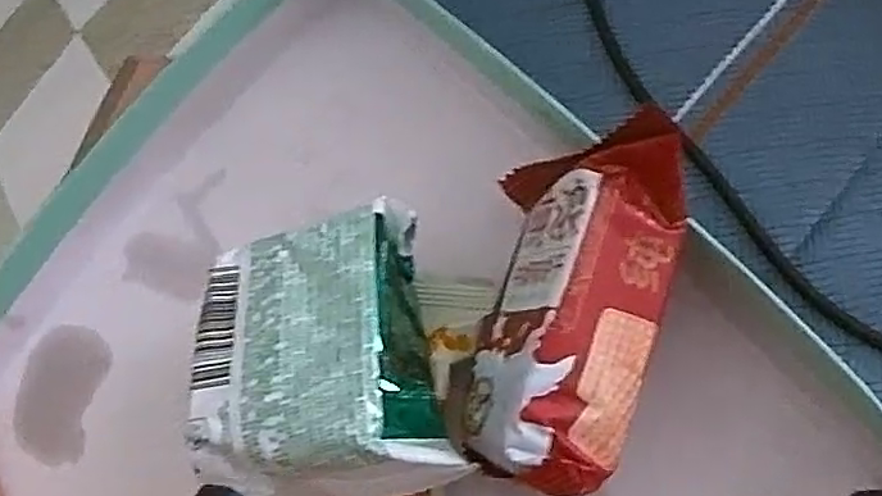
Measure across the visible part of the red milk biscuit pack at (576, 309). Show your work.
Physical size ~ 7.4 cm
Endpoints: (545, 492), (605, 139)
Size in the image = sqrt((605 - 545)**2 + (492 - 139)**2) = 358 px
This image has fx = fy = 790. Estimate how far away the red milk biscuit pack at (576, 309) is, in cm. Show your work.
Distance from the camera = focal length * physical size / size in the image = 790 * 7.4 / 358 = 16.3 cm
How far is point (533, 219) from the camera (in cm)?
18.6
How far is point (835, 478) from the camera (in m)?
0.176
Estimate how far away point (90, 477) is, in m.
0.224
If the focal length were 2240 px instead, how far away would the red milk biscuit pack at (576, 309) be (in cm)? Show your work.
Distance from the camera = focal length * physical size / size in the image = 2240 * 7.4 / 358 = 46.3 cm
